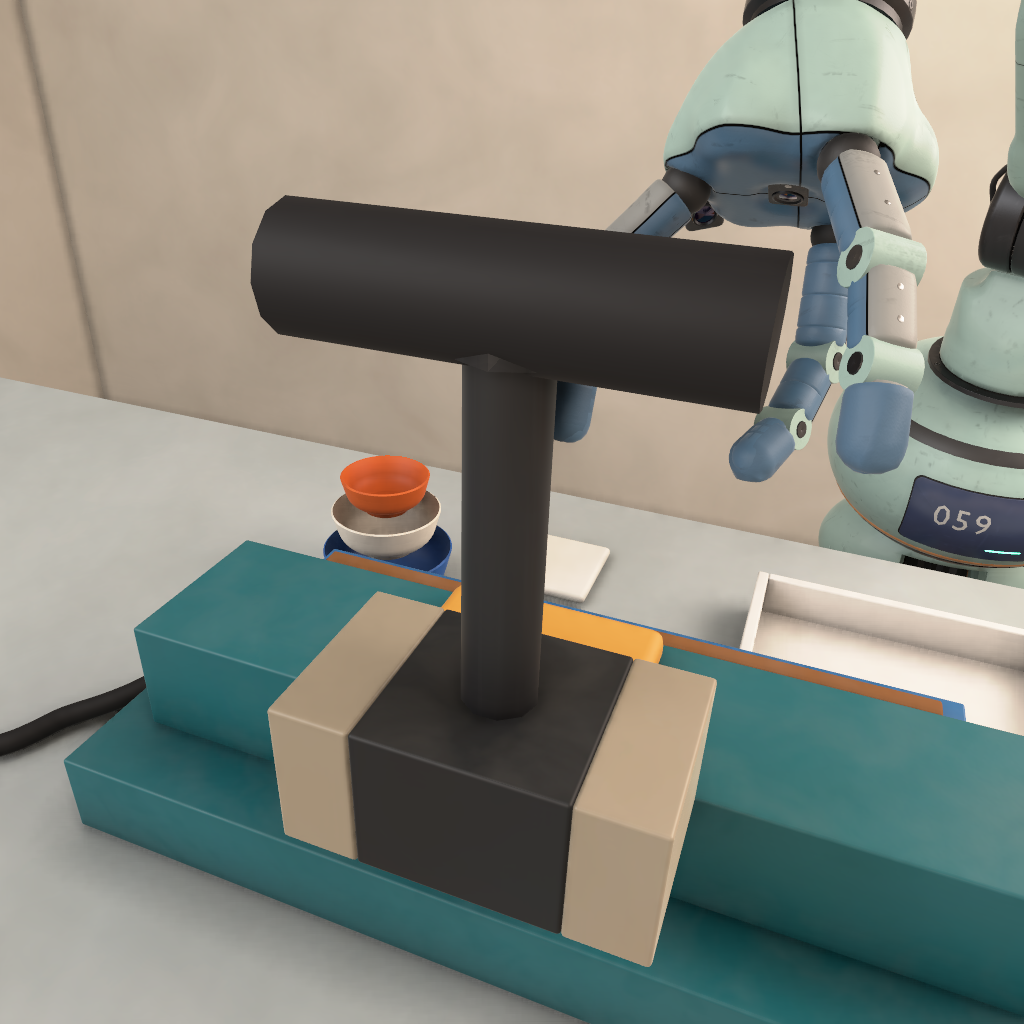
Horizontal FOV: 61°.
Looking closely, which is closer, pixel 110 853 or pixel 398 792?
pixel 398 792

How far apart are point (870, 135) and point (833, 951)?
0.401 meters

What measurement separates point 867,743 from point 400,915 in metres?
0.283

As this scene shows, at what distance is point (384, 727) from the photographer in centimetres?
37.0

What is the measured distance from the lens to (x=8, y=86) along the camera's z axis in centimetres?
245.7

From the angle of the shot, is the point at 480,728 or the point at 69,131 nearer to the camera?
the point at 480,728

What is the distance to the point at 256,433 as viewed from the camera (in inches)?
45.06

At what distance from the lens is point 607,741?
1.205 feet

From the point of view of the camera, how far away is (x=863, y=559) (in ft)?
3.015

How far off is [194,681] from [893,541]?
89.1 cm

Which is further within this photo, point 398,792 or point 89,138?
point 89,138

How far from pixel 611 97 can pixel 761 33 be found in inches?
73.94

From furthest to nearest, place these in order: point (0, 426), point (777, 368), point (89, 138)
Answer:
point (89, 138), point (777, 368), point (0, 426)

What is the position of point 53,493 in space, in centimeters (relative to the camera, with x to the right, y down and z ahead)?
(-52.1, -2.1, 98.7)

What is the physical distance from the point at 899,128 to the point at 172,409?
2.949m

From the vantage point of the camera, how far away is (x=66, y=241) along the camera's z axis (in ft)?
9.008

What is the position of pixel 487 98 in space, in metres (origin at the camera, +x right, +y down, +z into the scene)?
(-0.059, -0.998, 2.095)

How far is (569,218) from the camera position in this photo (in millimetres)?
2155

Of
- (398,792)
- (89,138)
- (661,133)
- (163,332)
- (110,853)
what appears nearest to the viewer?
(398,792)

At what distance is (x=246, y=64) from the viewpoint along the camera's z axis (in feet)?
7.474

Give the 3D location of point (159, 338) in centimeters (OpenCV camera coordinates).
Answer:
(-114.1, -56.2, 281.0)

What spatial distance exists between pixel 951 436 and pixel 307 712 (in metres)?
0.818

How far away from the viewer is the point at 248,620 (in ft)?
1.848
